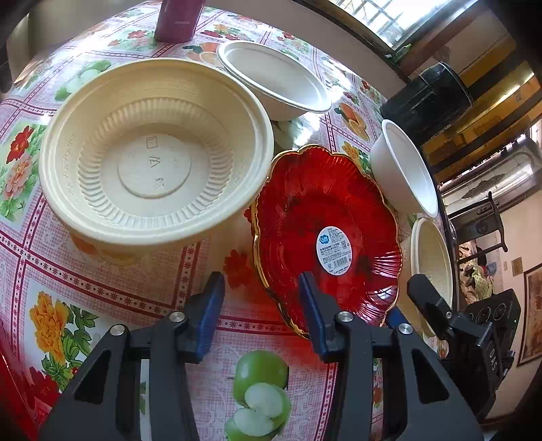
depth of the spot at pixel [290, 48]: 330 mm.
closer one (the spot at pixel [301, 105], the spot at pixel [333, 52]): The spot at pixel [301, 105].
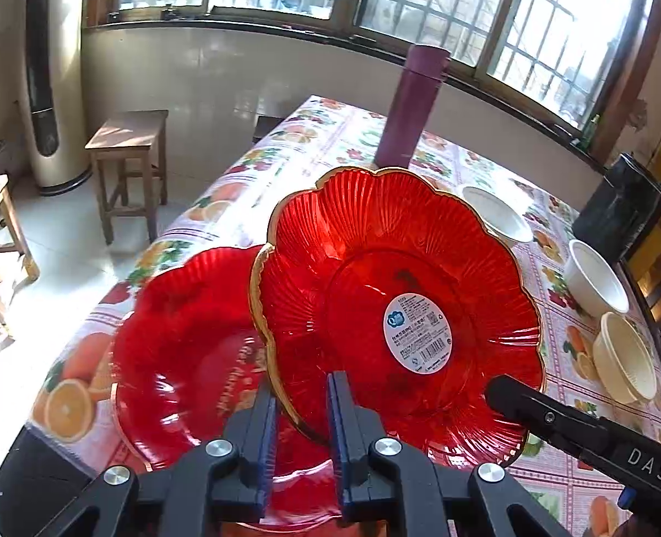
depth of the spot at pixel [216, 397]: 208 mm.
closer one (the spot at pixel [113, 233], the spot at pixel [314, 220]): The spot at pixel [314, 220].
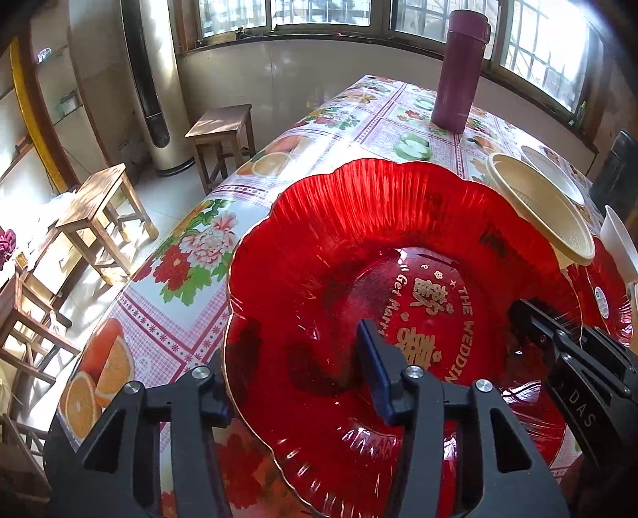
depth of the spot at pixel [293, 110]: 1288 mm.
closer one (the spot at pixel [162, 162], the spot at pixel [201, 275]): The spot at pixel [201, 275].
